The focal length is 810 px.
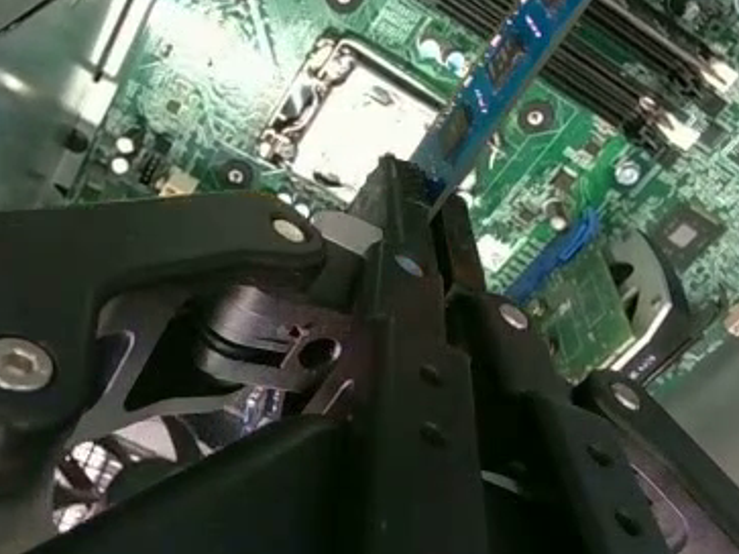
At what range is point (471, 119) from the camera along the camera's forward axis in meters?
0.159

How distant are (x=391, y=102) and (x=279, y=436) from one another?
0.195 m

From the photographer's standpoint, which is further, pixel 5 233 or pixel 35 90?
pixel 35 90

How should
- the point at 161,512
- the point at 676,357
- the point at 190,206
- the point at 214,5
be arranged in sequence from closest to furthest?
the point at 161,512, the point at 190,206, the point at 214,5, the point at 676,357

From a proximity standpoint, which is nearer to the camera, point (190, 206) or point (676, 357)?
point (190, 206)

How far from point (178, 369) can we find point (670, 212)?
22.4cm

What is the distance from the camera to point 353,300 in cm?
12.6

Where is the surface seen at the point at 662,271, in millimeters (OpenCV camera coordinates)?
(87, -2, 242)

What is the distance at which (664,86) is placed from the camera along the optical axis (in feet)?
0.840

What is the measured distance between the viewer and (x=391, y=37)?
26.0 centimetres

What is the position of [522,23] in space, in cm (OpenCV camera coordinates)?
(2.9, -4.8, 15.2)

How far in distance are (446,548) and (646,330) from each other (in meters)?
0.176

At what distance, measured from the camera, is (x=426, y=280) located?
4.97 inches

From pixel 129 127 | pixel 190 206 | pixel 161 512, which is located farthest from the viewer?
pixel 129 127

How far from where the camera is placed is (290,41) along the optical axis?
0.262m

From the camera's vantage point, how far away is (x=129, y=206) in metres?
0.102

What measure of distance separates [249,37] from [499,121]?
136 millimetres

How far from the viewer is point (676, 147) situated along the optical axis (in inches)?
10.05

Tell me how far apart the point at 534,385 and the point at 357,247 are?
41 millimetres

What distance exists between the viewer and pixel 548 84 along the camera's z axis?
0.266 meters

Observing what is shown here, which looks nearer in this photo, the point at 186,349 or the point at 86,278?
the point at 86,278

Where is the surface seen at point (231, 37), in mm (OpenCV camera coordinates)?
(-45, -78, 262)
